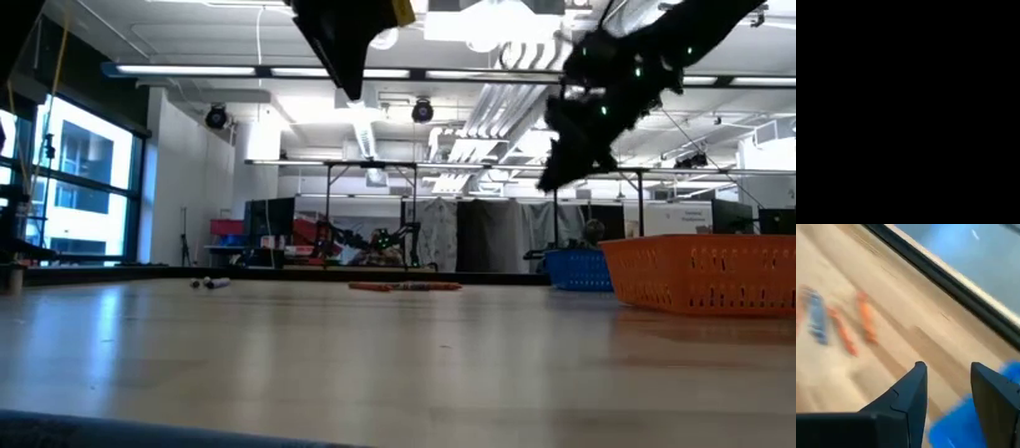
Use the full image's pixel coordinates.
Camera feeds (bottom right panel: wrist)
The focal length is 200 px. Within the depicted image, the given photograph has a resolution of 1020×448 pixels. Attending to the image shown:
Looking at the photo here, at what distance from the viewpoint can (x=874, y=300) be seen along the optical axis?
12.58 inches

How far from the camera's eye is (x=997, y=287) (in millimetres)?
1324

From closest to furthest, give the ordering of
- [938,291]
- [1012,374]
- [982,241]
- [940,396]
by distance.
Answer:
[1012,374]
[940,396]
[938,291]
[982,241]

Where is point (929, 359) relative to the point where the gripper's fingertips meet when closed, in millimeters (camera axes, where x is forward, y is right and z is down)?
(158, 6, 12)

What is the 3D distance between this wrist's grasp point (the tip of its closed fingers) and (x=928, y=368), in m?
0.155

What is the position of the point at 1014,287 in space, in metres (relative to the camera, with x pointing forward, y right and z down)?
(1.307, 0.731, -0.338)

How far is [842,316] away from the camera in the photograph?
315 mm

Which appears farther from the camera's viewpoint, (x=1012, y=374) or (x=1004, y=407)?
(x=1012, y=374)

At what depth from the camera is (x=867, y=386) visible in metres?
0.262

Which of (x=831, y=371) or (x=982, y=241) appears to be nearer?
(x=831, y=371)

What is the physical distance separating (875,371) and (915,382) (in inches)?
7.82

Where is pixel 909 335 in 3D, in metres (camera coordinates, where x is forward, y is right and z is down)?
(0.285, 0.003, 0.000)

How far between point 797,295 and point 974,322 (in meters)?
0.284

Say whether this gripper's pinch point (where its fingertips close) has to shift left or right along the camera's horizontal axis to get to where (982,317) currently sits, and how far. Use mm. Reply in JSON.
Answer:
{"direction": "right", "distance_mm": 80}

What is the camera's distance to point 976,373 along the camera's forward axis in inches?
3.54

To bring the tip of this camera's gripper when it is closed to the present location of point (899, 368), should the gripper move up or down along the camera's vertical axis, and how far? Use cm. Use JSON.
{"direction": "down", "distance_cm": 2.3}

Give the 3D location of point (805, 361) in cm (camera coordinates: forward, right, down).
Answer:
(29.1, -13.8, 3.5)

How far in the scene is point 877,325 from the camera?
0.300 metres

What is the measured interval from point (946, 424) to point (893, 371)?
108 mm

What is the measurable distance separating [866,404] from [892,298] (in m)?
0.156

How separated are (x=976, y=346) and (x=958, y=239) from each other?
5.112ft

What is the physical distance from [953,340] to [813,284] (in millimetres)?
250

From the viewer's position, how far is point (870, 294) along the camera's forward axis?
0.327m

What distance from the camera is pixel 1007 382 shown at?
0.243 ft

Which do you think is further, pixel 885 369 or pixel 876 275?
pixel 876 275

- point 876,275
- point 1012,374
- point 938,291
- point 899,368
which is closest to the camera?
point 1012,374

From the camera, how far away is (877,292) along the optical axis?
326 millimetres
